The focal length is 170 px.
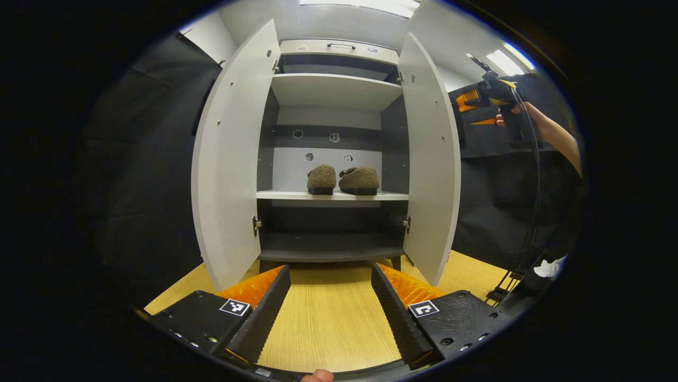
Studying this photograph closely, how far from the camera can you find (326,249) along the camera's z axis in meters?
0.49

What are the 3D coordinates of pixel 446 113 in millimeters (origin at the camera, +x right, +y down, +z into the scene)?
(219, -181, 252)

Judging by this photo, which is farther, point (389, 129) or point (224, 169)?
point (389, 129)

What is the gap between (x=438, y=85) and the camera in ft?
0.81

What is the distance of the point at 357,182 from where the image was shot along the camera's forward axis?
0.40 m

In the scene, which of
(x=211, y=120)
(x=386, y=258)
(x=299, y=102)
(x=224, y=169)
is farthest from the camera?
(x=299, y=102)

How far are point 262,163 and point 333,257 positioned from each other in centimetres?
38.4

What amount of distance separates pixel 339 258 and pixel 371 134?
1.835 ft

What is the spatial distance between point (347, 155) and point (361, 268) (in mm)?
494

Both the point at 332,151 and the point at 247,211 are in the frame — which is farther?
the point at 332,151

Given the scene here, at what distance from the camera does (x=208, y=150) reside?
0.577 feet

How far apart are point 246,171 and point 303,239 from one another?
334 millimetres

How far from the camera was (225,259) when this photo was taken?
0.726ft

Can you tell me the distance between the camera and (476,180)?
90.9cm

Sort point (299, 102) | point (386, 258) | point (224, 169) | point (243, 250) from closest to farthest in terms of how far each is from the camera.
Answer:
point (224, 169) → point (243, 250) → point (386, 258) → point (299, 102)

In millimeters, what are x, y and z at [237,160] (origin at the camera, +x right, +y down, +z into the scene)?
(-193, -71, 278)

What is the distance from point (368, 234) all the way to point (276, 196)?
382 mm

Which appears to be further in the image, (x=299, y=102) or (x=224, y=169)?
(x=299, y=102)

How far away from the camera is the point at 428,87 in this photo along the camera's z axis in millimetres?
286

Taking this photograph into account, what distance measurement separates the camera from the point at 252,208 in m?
0.38

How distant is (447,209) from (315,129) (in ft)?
1.89

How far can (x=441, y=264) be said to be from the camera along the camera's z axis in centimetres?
27.3

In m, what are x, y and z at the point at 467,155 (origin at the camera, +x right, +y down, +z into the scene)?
(0.946, -0.310, 0.941)
